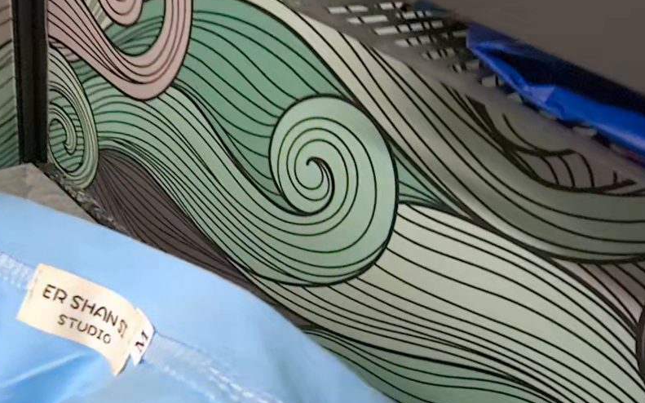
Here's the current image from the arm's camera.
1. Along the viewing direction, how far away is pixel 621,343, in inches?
15.9
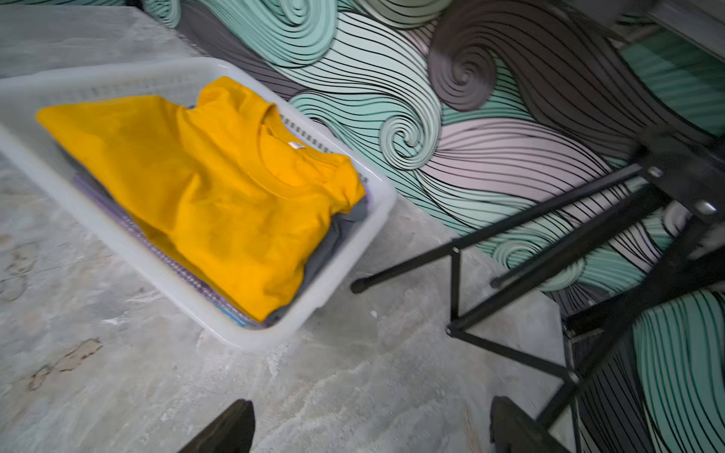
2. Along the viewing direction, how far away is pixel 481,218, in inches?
20.7
